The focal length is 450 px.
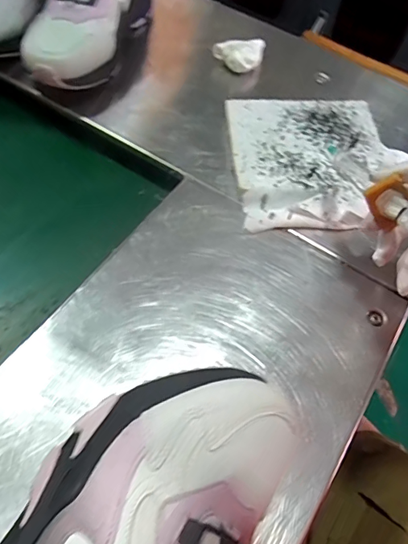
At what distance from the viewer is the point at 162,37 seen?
0.565 metres

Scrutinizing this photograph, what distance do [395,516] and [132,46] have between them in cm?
58.6

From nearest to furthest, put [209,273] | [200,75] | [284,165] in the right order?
[209,273] → [284,165] → [200,75]

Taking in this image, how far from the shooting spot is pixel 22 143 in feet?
1.639

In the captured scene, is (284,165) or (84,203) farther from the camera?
(84,203)

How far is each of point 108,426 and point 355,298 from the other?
0.783ft

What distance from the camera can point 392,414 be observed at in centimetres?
112.9

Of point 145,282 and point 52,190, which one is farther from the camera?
point 52,190

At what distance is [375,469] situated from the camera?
0.483 m

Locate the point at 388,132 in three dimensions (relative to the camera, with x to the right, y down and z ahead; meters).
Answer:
(0.209, -0.158, 0.509)

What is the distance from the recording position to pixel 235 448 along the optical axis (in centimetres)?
23.5

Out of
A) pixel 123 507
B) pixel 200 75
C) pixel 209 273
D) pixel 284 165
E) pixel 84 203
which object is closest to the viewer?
pixel 123 507

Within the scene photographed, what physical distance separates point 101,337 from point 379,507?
31.9cm

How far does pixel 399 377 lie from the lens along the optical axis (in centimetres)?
113.1

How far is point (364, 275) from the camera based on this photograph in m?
0.398

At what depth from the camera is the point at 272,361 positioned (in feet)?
1.148

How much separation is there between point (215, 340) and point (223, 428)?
12.2cm

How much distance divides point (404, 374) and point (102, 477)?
1.073 meters

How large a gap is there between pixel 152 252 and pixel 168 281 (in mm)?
32

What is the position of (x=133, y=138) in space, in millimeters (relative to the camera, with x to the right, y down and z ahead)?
(-73, -138, 469)

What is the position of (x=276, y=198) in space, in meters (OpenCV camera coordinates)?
(0.067, -0.068, 0.417)

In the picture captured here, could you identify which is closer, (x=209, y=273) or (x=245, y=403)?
(x=245, y=403)

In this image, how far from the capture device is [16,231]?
1.607 ft
